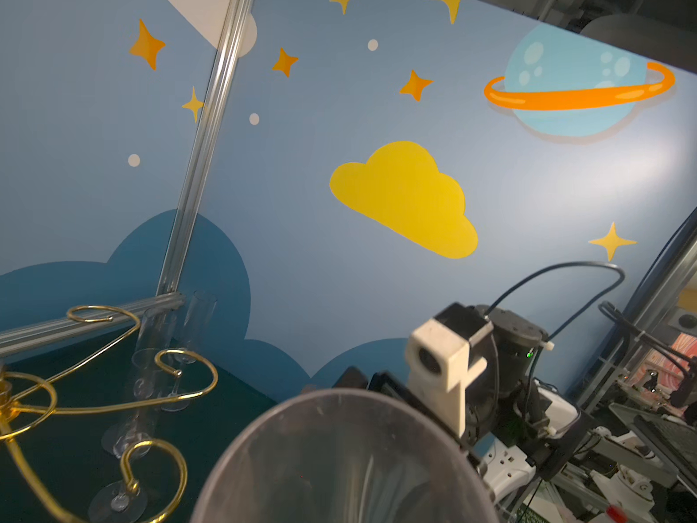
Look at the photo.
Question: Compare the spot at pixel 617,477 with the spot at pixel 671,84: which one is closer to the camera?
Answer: the spot at pixel 671,84

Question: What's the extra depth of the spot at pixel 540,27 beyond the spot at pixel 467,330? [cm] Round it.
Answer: 41 cm

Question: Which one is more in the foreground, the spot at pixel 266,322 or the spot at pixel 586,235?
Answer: the spot at pixel 586,235

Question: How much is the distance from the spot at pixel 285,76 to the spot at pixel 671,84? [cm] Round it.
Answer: 73 cm

